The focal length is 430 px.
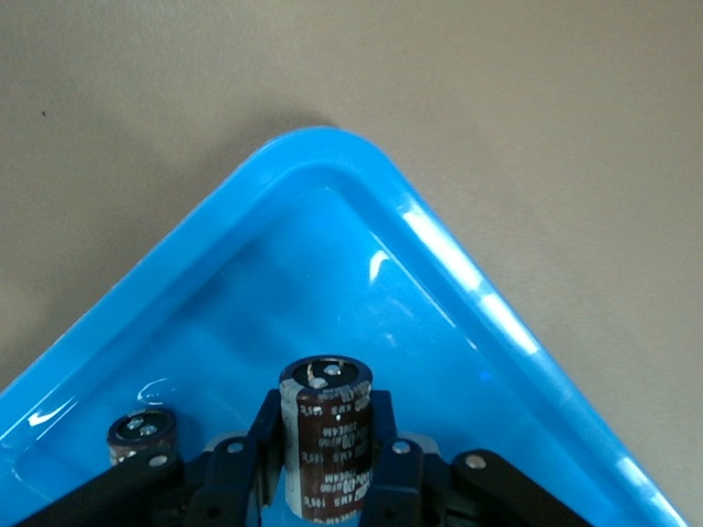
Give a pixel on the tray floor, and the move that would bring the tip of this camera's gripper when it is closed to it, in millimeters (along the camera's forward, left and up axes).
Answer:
(363, 296), offset (43, -14, 48)

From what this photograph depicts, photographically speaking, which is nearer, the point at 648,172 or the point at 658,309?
the point at 648,172

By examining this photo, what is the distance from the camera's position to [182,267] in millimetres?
165

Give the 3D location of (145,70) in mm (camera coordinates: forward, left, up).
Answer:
(174, 86, 81)

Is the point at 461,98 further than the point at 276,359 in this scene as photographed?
No

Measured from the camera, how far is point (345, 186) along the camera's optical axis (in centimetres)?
17.8

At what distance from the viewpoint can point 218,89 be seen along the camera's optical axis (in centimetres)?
17.8

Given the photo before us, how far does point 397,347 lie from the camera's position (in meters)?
0.216

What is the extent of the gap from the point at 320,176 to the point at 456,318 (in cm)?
9.8

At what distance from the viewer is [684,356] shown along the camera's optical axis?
0.779ft

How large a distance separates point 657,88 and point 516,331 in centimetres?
13.2

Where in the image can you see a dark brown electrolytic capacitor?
[330,467]

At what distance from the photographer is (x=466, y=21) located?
0.594 ft

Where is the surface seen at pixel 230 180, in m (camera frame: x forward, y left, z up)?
(0.157, 0.046, 0.032)

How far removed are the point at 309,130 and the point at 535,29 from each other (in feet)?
0.373

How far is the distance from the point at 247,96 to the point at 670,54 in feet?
0.630

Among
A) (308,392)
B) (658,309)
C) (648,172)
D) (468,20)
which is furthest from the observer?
(658,309)

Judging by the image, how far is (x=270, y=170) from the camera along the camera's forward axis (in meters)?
0.159

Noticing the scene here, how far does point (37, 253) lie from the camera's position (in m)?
0.188
